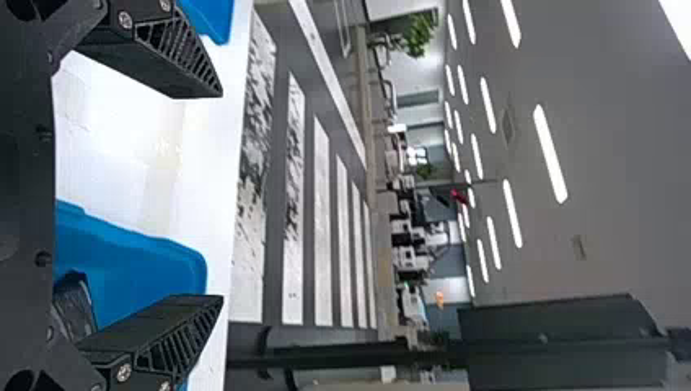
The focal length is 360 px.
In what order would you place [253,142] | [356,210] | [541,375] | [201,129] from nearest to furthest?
[201,129] < [541,375] < [253,142] < [356,210]

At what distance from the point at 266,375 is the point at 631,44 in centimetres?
363.2

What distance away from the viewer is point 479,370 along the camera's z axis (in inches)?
55.16

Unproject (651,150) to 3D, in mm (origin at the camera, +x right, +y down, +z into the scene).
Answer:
(2200, -318, 2564)

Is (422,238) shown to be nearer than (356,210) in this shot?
No

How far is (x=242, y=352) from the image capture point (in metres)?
1.99

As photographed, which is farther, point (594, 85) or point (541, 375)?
point (594, 85)

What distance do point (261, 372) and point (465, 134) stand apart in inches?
232.33

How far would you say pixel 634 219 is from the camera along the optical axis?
275.9 centimetres

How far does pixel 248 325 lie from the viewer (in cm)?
209.4

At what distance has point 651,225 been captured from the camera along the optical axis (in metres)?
2.59

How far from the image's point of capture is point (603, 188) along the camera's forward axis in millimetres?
3152

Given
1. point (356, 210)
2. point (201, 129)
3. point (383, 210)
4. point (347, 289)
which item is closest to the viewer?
point (201, 129)

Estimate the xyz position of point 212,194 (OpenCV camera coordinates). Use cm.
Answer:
(-21.6, 0.1, 55.5)

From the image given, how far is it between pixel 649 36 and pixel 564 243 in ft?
7.19

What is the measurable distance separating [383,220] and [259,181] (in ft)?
14.47

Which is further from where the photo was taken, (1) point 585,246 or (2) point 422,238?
(2) point 422,238

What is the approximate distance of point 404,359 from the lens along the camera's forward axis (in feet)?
4.80

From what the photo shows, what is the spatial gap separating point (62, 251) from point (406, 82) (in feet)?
25.65

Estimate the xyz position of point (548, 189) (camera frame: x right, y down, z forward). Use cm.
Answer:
(239.8, -5.2, 426.2)

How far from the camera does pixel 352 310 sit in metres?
4.44

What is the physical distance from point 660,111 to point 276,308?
3.02 m

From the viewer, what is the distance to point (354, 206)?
5283mm
